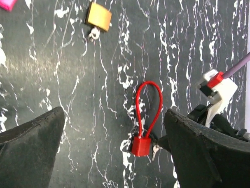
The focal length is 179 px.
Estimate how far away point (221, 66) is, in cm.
51.0
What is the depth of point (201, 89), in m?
0.253
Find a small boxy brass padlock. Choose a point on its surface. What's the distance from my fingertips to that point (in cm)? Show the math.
Where the fingertips would meet: at (113, 111), depth: about 14.9 cm
Small boxy brass padlock: at (99, 16), depth: about 26.6 cm
Ahead = object depth - fingertip depth = 26.6 - 14.9 = 11.7 cm
Right of the fingertips: about -2.4 cm
Down from the fingertips: about -12.8 cm
Straight-line distance = sqrt(ahead^2 + right^2 + down^2) = sqrt(11.7^2 + (-2.4)^2 + (-12.8)^2) = 17.5 cm
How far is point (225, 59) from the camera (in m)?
0.524
